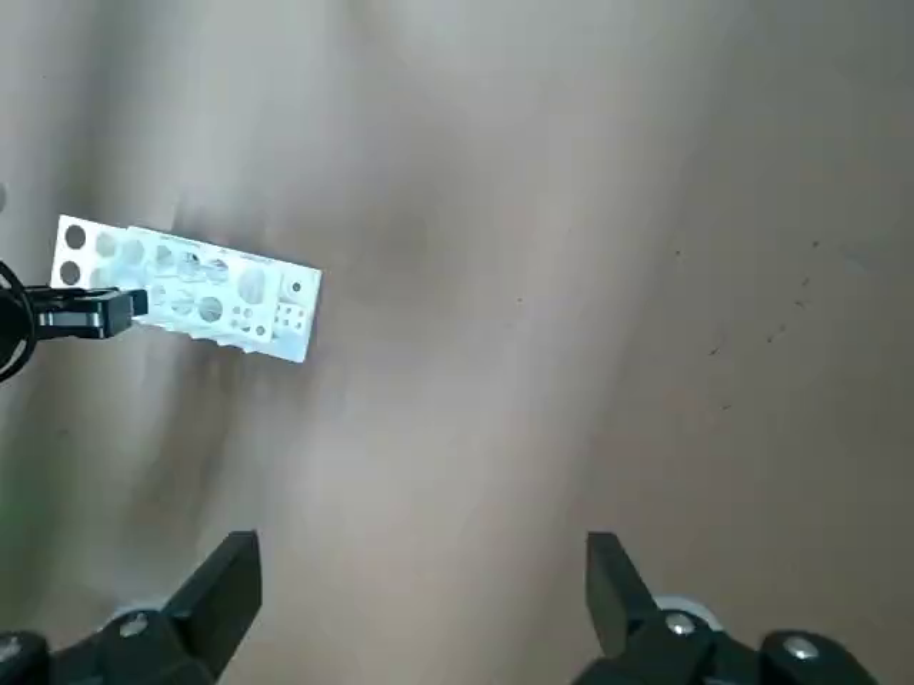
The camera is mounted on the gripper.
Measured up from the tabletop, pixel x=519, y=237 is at 0 mm.
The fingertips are 403 mm off the tabletop.
